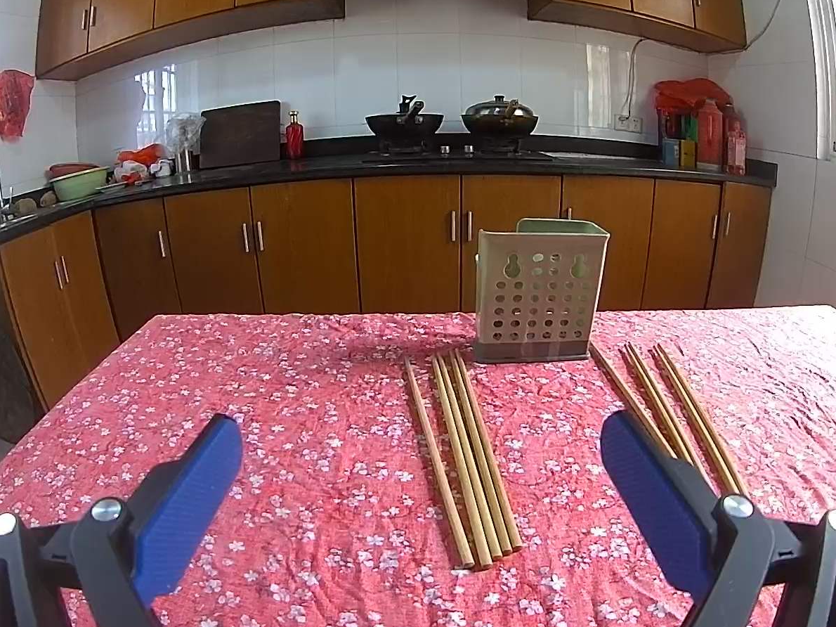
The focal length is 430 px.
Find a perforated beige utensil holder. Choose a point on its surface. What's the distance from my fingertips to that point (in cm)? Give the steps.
Where the fingertips would meet: pixel (423, 410), depth ≈ 13.1 cm
Perforated beige utensil holder: pixel (540, 272), depth ≈ 40.7 cm
Ahead = object depth - fingertip depth = 40.7 - 13.1 = 27.6 cm
Right of the fingertips ≈ 11.3 cm
Down from the fingertips ≈ -5.9 cm
Distance = √(ahead² + right² + down²) = √(27.6² + 11.3² + (-5.9)²) = 30.4 cm
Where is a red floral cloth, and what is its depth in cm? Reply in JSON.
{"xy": [322, 611], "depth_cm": 18.6}
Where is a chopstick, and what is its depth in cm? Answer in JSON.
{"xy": [419, 408], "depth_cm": 36.6}
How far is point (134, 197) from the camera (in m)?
1.364
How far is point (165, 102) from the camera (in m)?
1.729
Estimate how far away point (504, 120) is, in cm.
152.6
